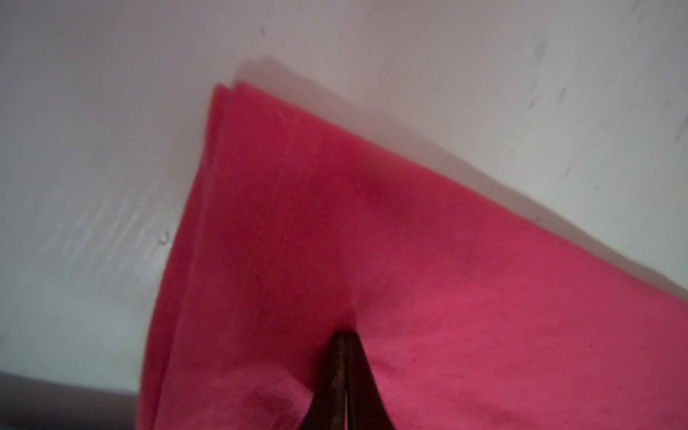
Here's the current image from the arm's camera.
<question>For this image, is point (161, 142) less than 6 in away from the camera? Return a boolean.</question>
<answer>True</answer>
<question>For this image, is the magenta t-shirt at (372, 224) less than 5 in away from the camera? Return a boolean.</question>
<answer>True</answer>
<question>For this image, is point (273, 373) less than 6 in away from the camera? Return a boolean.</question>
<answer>True</answer>
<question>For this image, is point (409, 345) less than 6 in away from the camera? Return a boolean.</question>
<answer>True</answer>
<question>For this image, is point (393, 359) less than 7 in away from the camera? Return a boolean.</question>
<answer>True</answer>
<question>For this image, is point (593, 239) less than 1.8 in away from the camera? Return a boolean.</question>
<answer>False</answer>
